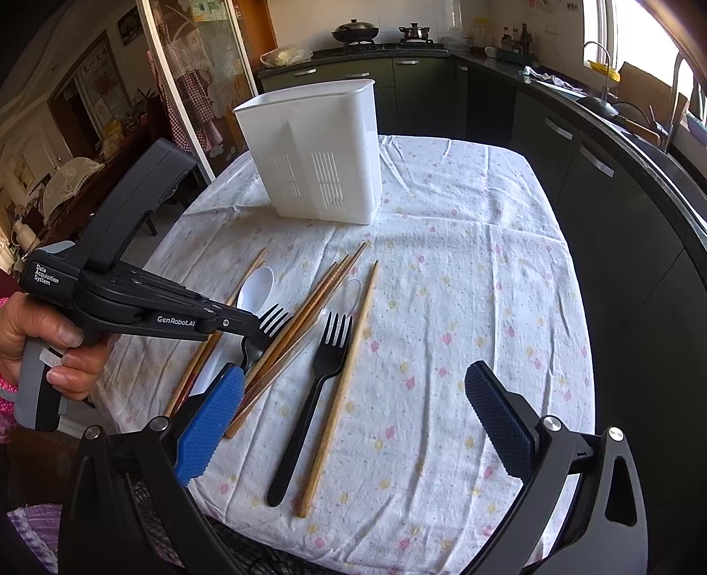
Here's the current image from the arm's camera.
* **point 455,516 distance from lens (cm):** 13.0
* **sensor-to-point 289,150 distance (cm):** 24.6
* **point 191,416 camera distance (cm):** 6.9
* **camera-nearest of point 351,397 and point 315,228:** point 351,397
* **sensor-to-point 470,333 distance (cm):** 21.3
* **point 570,301 distance from lens (cm):** 20.8
* **measured distance point 455,516 to point 315,228 (cm):** 31.8
